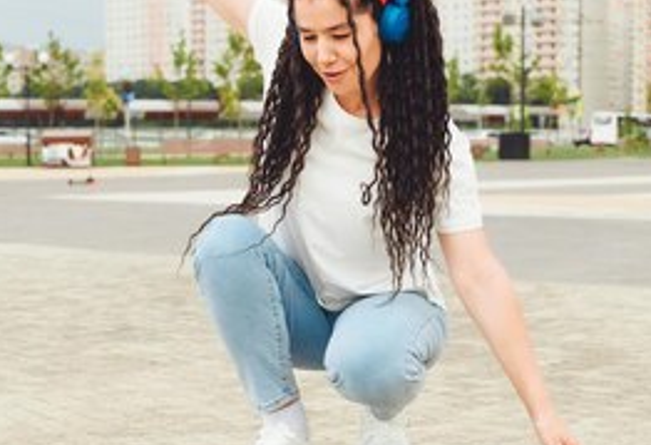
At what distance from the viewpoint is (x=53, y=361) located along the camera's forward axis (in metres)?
7.62

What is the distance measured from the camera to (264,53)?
4235mm

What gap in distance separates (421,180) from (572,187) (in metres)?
23.8

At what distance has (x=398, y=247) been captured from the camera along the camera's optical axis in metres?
4.02

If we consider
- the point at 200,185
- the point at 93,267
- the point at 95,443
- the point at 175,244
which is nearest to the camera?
the point at 95,443

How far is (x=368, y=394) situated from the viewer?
4.08 metres

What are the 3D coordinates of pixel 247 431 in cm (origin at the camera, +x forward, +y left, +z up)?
(583, 30, -80)

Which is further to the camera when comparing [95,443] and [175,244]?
[175,244]

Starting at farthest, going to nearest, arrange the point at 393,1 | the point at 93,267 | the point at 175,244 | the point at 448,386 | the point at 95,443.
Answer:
the point at 175,244, the point at 93,267, the point at 448,386, the point at 95,443, the point at 393,1

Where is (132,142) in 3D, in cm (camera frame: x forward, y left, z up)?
(6153, 782, 323)

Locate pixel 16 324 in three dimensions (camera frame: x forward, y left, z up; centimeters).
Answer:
(907, 185, -61)

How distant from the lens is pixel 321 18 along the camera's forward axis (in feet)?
12.6

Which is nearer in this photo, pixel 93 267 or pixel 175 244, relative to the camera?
pixel 93 267

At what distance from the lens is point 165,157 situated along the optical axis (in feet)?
171

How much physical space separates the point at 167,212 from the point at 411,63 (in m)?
16.2

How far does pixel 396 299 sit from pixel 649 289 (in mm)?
6915

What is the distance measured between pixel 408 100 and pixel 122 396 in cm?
309

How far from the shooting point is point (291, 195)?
417 cm

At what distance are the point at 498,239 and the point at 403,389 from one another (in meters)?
11.5

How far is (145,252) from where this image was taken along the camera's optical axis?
45.5 ft

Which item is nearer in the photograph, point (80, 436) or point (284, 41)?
point (284, 41)

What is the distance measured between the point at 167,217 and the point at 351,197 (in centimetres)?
1501

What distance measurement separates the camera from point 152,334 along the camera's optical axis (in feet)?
28.2
